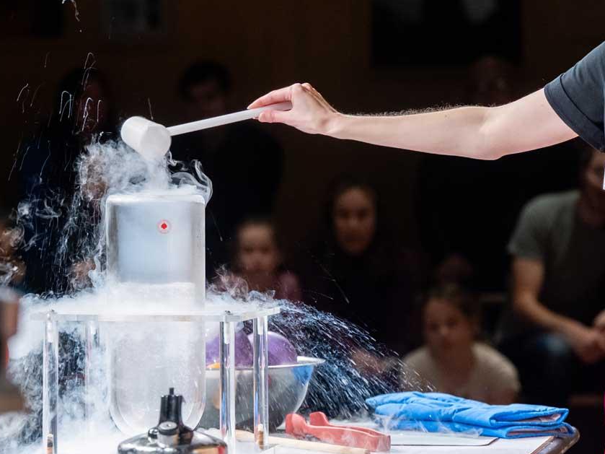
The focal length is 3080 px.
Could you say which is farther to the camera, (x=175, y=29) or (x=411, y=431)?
(x=175, y=29)

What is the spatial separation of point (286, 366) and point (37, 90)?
8582 mm

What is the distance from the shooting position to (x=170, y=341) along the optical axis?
13.5 ft

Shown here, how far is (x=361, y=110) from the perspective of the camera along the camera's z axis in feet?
43.4

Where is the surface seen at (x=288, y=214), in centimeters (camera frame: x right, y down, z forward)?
(-6, -5, 1258)

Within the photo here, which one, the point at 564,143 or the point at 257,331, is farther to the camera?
the point at 564,143

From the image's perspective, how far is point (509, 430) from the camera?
4686mm

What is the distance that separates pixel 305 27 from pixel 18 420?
8867mm

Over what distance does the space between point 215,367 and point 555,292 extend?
542 centimetres

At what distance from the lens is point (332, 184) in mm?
9898

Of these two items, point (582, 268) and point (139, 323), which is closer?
point (139, 323)

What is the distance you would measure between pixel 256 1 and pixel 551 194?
125 inches

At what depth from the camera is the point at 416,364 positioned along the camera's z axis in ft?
29.2

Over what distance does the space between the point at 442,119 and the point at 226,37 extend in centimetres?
873

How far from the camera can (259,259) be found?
8797mm

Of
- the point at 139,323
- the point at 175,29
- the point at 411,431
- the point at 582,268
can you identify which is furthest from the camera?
the point at 175,29

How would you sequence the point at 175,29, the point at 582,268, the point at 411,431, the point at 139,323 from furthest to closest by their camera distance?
the point at 175,29
the point at 582,268
the point at 411,431
the point at 139,323

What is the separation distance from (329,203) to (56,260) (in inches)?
193

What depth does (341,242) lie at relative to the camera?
31.6ft

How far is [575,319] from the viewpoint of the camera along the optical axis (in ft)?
31.8

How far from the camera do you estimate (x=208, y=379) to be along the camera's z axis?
4357mm

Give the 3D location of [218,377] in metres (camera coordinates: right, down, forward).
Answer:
(-0.12, 0.21, 4.36)

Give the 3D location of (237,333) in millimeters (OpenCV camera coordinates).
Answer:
(-99, 163, 4702)
